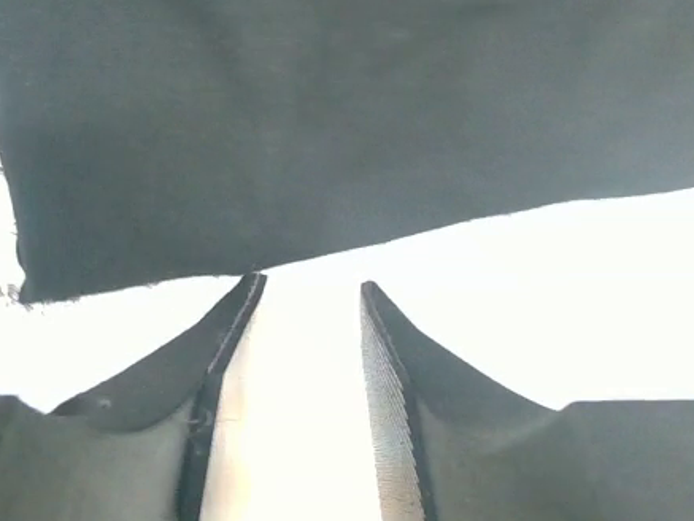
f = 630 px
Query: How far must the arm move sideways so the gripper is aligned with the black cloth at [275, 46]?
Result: 8 millimetres to the left
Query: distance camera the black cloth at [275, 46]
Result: roughly 144 millimetres
